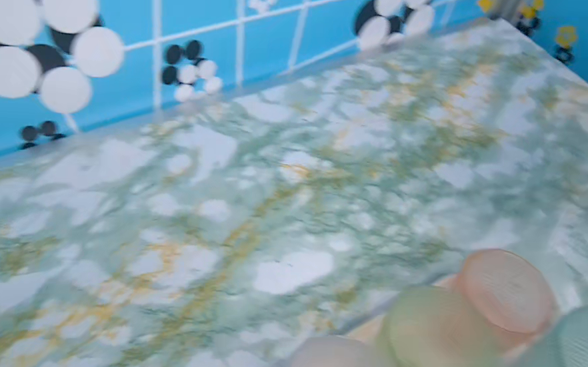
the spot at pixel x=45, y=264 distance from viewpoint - 40.5 cm
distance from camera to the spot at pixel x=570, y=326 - 30.9 cm
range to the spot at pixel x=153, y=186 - 48.4 cm
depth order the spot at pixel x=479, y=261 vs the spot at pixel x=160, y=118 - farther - The spot at pixel x=160, y=118
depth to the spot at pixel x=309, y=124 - 58.1 cm
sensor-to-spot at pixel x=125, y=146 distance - 51.6 cm
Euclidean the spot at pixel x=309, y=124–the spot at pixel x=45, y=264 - 34.1 cm
